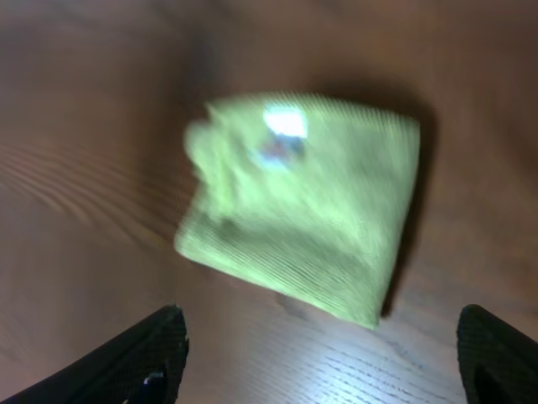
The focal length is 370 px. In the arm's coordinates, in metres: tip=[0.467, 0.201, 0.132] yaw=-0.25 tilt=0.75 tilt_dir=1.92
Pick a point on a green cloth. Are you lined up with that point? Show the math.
Green cloth: pixel (293, 226)
Going straight down, the gripper lands at: (426, 294)
Gap right in the picture ≈ -0.079 m
Gap up in the picture ≈ 0.042 m
Picture right, in the arm's axes = (cos(yaw), sin(yaw)) = (cos(-0.25), sin(-0.25)) = (0.969, -0.247)
Picture up, in the arm's axes = (-sin(yaw), cos(yaw)) = (0.247, 0.969)
Move = gap right * picture right + gap up * picture up = -0.079 * (0.969, -0.247) + 0.042 * (0.247, 0.969) = (-0.066, 0.060) m
Goal = tip + move = (0.467, 0.201) + (-0.066, 0.060) = (0.401, 0.261) m
Distance to move = sqrt((-0.066)^2 + 0.060^2) = 0.089 m
Lined up (within 0.02 m)? 0.089 >= 0.02, so no
